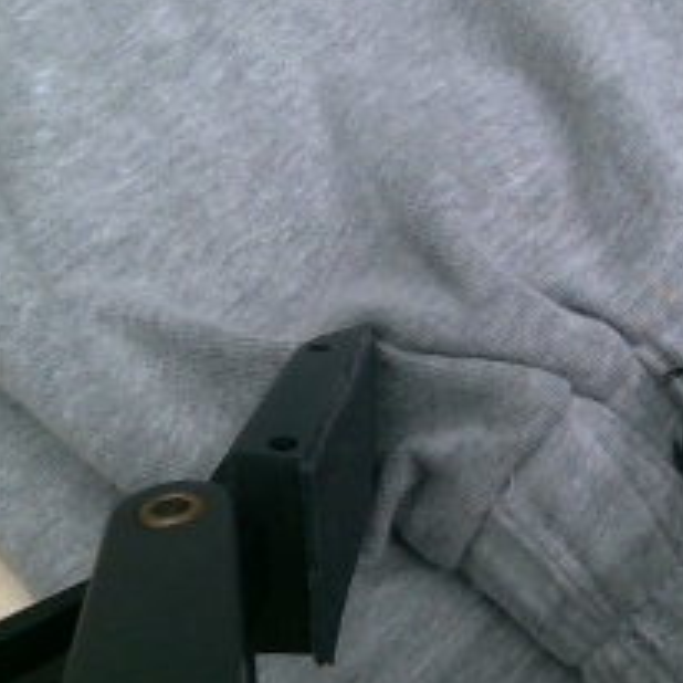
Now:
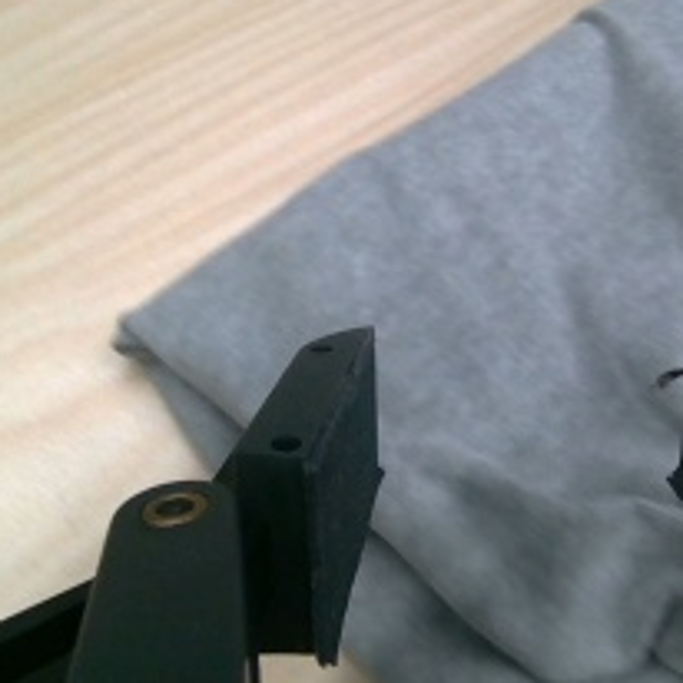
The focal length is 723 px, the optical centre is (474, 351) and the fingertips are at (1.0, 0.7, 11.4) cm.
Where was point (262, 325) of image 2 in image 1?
out of view
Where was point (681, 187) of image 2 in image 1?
out of view
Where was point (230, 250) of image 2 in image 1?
out of view
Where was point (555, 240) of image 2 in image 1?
[316, 52]
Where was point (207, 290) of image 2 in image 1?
out of view
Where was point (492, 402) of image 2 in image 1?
[212, 241]
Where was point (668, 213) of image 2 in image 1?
[453, 11]
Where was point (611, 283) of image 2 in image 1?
[376, 92]
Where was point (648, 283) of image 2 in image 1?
[420, 90]
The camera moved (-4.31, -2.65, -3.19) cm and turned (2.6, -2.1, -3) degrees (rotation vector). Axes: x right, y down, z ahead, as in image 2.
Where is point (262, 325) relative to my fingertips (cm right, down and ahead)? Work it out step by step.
Same point in image 1: out of view, so can't triangulate
Depth ≈ 15.1 cm
Right of the camera = (x - centre x) · depth / focal length = (262 - 474) · 15.1 / 723 = -4.4 cm
Down from the camera = (y - centre y) · depth / focal length = (325 - 351) · 15.1 / 723 = -0.5 cm
Offset = (right, down, depth) - fingertips = (-4.4, -0.5, 15.1) - (1.0, 0.7, 11.4) = (-5.4, -1.2, 3.7) cm
Would closing now pinch that exact spot? no
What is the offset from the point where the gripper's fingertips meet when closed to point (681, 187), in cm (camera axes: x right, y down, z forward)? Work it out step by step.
Same point in image 1: out of view, so can't triangulate
Depth ≈ 18.4 cm
Right of the camera = (x - centre x) · depth / focal length = (681 - 474) · 18.4 / 723 = 5.3 cm
Down from the camera = (y - centre y) · depth / focal length = (187 - 351) · 18.4 / 723 = -4.2 cm
Offset = (right, down, depth) - fingertips = (5.3, -4.2, 18.4) - (1.0, 0.7, 11.4) = (4.3, -4.9, 7.0) cm
Would closing now pinch that exact spot? no
